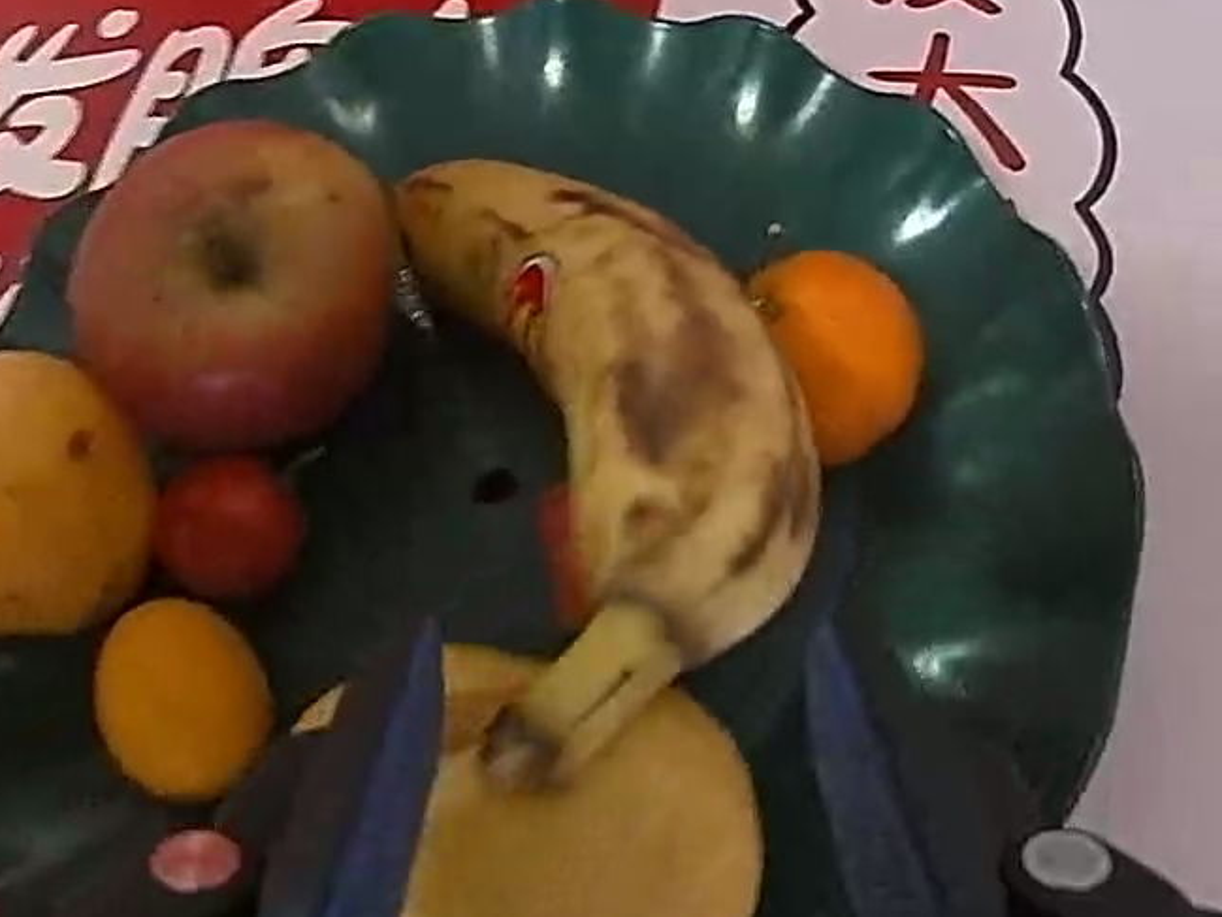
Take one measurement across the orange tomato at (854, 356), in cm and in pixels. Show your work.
Physical span ≈ 3.5 cm
Edges: (809, 252), (888, 433)
Span in pixels = √((888 − 809)² + (433 − 252)²) = 197 px
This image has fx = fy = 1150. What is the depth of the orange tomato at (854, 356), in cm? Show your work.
Depth = focal length × physical span ÷ span in pixels = 1150 × 3.5 ÷ 197 = 20.4 cm
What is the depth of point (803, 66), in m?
0.250
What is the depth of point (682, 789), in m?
0.134
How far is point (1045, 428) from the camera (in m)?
0.199
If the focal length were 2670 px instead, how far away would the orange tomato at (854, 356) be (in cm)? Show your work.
Depth = focal length × physical span ÷ span in pixels = 2670 × 3.5 ÷ 197 = 47.4 cm
